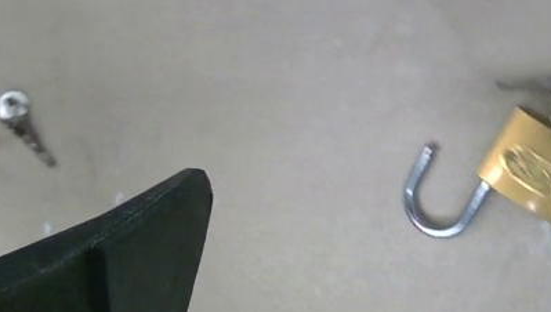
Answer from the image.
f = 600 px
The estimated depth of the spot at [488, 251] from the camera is 234 millimeters.
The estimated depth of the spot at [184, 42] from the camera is 279 millimeters.
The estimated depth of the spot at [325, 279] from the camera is 274 millimeters.
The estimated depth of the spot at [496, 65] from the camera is 214 millimeters.
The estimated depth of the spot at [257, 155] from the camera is 275 millimeters.
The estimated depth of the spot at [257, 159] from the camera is 275 millimeters.
